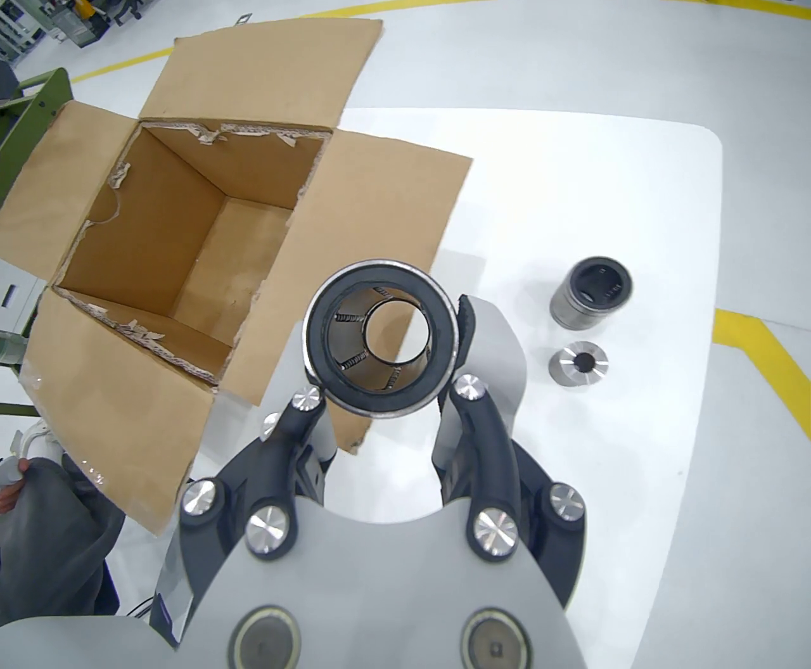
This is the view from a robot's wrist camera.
<question>The small disc at (578, 362) or the box at (189, 209), which one's closer? Answer in a sentence.</question>
<answer>Comparing the box at (189, 209) with the small disc at (578, 362), the nearer to the camera is the small disc.</answer>
<question>How far is the box at (189, 209) from the bearing at (336, 356)? Answer in a sentence.</question>
<answer>The estimated distance from the bearing at (336, 356) to the box at (189, 209) is 47.7 centimetres.</answer>
<question>how wide the bearing at (336, 356) is? Answer in a sentence.</question>
<answer>Width-wise, the bearing at (336, 356) comes in at 5.1 centimetres.</answer>
<question>Estimate the camera's range to the bearing at (336, 356). Answer in a sentence.</question>
<answer>The camera sees the bearing at (336, 356) at a depth of 10.5 centimetres.</answer>
